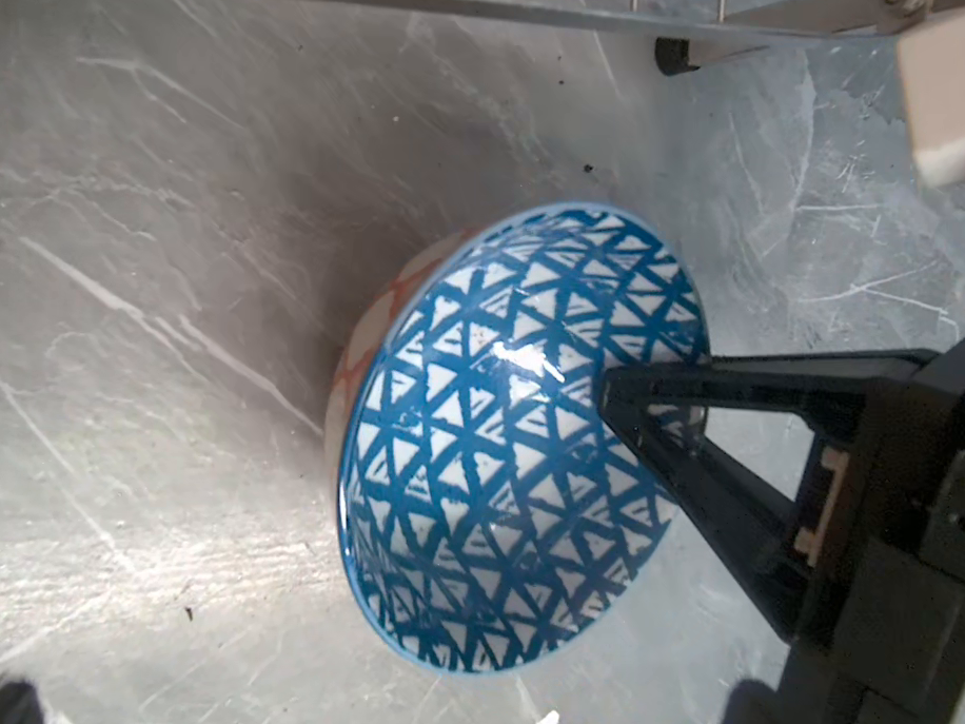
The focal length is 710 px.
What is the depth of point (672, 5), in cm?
25.2
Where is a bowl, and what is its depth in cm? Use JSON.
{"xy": [485, 488], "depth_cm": 21.9}
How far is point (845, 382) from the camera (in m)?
0.159
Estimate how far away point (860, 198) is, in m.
0.328
